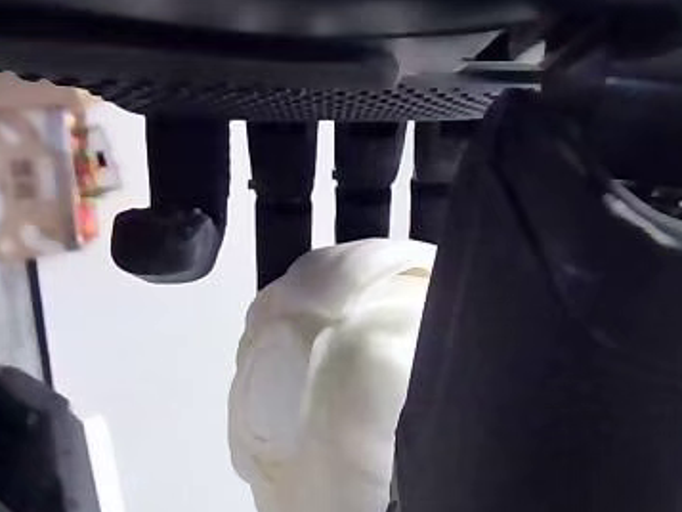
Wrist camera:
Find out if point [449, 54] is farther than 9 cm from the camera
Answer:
no
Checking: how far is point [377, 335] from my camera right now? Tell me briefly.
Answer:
10.0 cm, roughly.
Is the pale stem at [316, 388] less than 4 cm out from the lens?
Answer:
no
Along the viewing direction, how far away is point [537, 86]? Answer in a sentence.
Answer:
Its depth is about 8.6 cm.
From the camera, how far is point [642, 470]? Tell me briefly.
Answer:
Somewhere near 5.3 cm.
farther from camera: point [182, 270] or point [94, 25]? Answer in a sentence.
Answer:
I think point [182, 270].
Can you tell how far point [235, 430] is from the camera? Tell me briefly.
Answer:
Depth: 11.3 cm.
